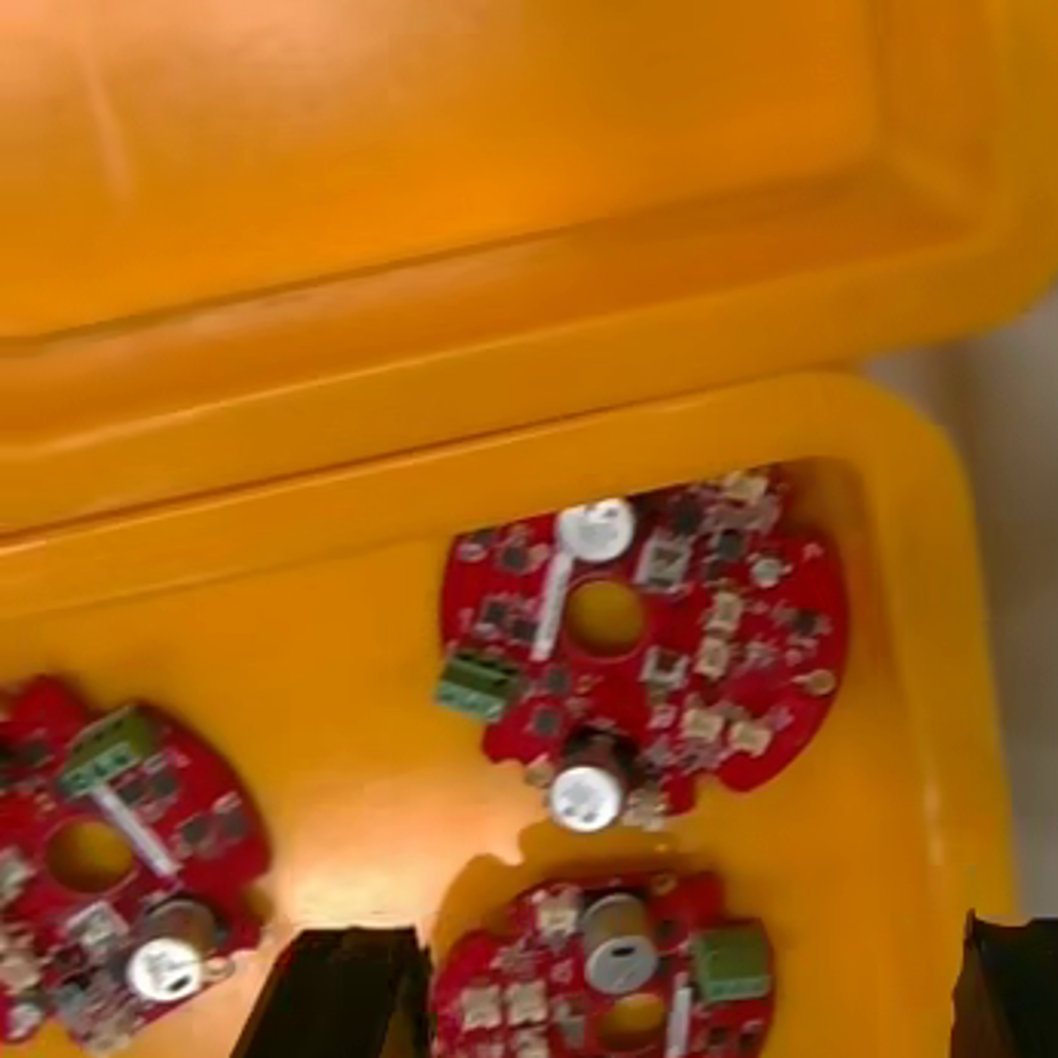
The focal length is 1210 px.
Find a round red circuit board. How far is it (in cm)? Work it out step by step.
Position in the image: (738, 646)
Edge pixels: (446, 703), (844, 618)
Apparent size = √((844 - 446)² + (703 - 618)²) = 407 px
Real size ≈ 8.9 cm
Distance from the camera = focal length · real size / apparent size = 1210 · 8.9 / 407 = 26.5 cm
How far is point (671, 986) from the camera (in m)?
0.302
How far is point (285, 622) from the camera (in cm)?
27.1
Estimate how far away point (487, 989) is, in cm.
28.6
